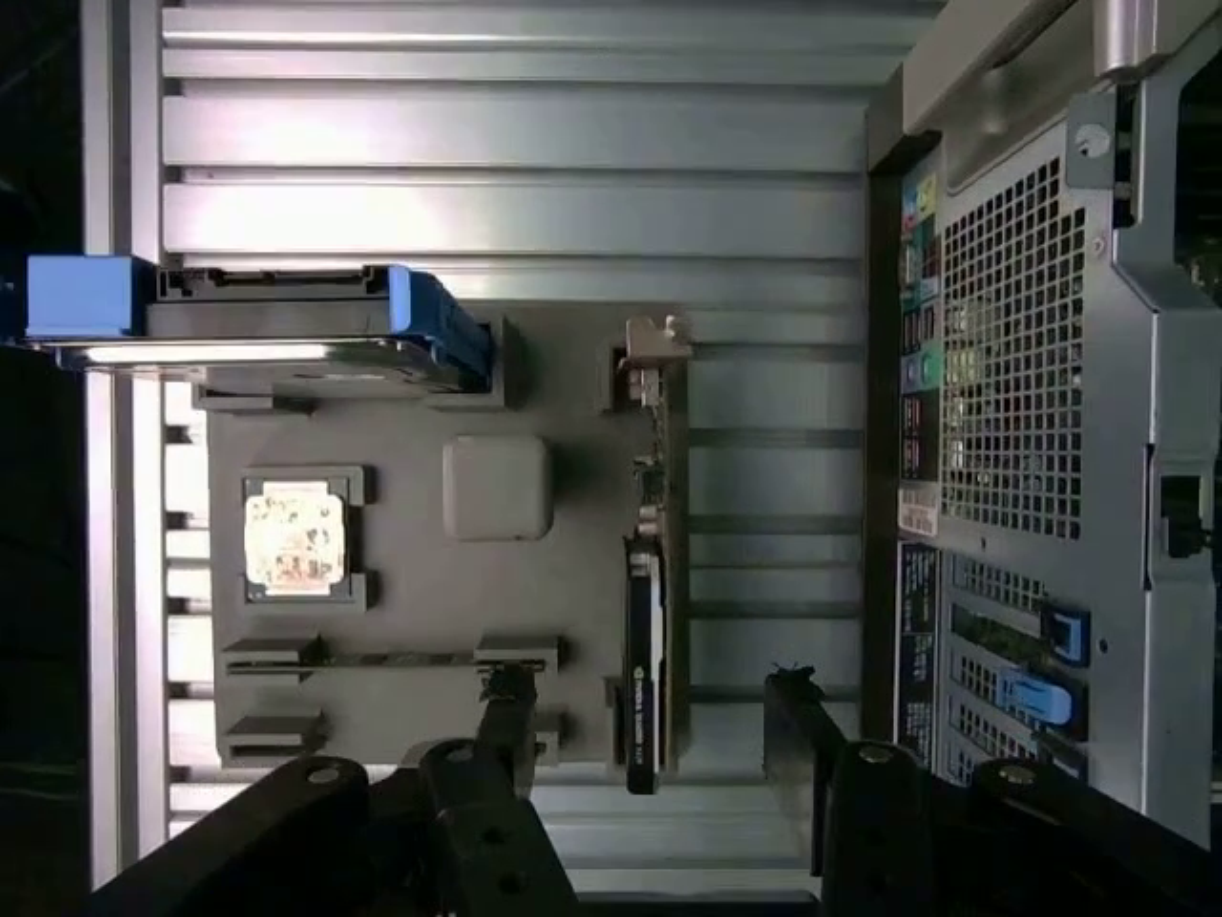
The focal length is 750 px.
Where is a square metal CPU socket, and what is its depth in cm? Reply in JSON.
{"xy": [298, 511], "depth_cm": 32.5}
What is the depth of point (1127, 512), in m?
0.188
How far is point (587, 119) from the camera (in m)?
0.343
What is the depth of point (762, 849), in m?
0.350
